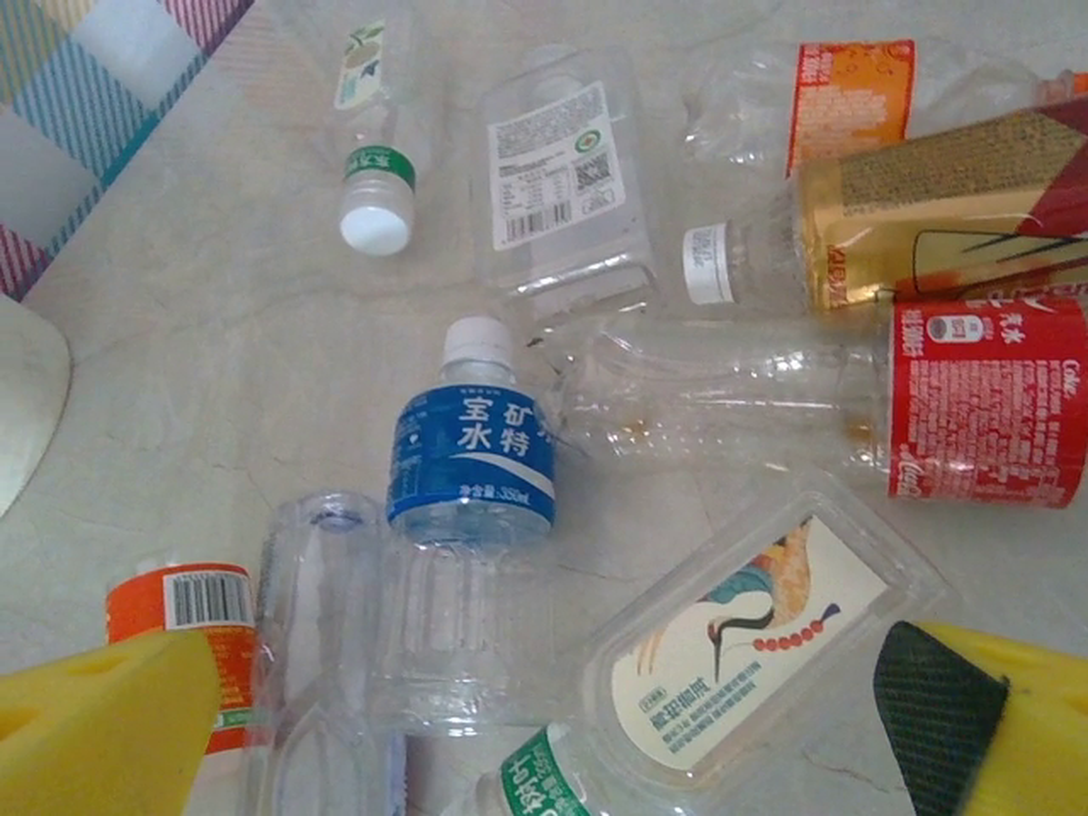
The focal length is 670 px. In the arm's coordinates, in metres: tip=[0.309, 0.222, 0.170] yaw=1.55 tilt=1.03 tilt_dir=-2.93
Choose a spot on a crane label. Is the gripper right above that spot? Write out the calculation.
Crane label: pixel (748, 653)
Where the gripper would land: (684, 723)
Gap right in the image ~ 0.019 m
Gap up in the image ~ 0.015 m
Image right, in the arm's axes = (cos(yaw), sin(yaw)) = (cos(1.55), sin(1.55)) = (0.021, 1.000)
Image up, in the arm's axes = (-sin(yaw), cos(yaw)) = (-1.000, 0.021)
Move = gap right * image right + gap up * image up = 0.019 * (0.021, 1.000) + 0.015 * (-1.000, 0.021) = (-0.015, 0.019) m
New position = tip + move = (0.309, 0.222) + (-0.015, 0.019) = (0.294, 0.241) m
Length of the move = sqrt((-0.015)**2 + 0.019**2) = 0.024 m
Lined up (within 0.02 m)? 0.024 >= 0.02, so no
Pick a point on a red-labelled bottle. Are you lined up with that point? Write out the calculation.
Red-labelled bottle: pixel (986, 400)
Where the gripper would land: (684, 723)
Gap right in the image ~ 0.091 m
Gap up in the image ~ 0.075 m
Image right, in the arm's axes = (cos(yaw), sin(yaw)) = (cos(1.55), sin(1.55)) = (0.021, 1.000)
Image up, in the arm's axes = (-sin(yaw), cos(yaw)) = (-1.000, 0.021)
Move = gap right * image right + gap up * image up = 0.091 * (0.021, 1.000) + 0.075 * (-1.000, 0.021) = (-0.073, 0.093) m
New position = tip + move = (0.309, 0.222) + (-0.073, 0.093) = (0.236, 0.315) m
Length of the move = sqrt((-0.073)**2 + 0.093**2) = 0.118 m
Lined up (within 0.02 m)? 0.118 >= 0.02, so no
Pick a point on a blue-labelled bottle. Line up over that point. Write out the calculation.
Blue-labelled bottle: pixel (471, 449)
Where the gripper would land: (684, 723)
Gap right in the image ~ -0.064 m
Gap up in the image ~ 0.090 m
Image right, in the arm's axes = (cos(yaw), sin(yaw)) = (cos(1.55), sin(1.55)) = (0.021, 1.000)
Image up, in the arm's axes = (-sin(yaw), cos(yaw)) = (-1.000, 0.021)
Move = gap right * image right + gap up * image up = -0.064 * (0.021, 1.000) + 0.090 * (-1.000, 0.021) = (-0.091, -0.062) m
New position = tip + move = (0.309, 0.222) + (-0.091, -0.062) = (0.218, 0.160) m
Length of the move = sqrt((-0.091)**2 + (-0.062)**2) = 0.110 m
Lined up before moving (within 0.02 m)? 0.110 >= 0.02, so no
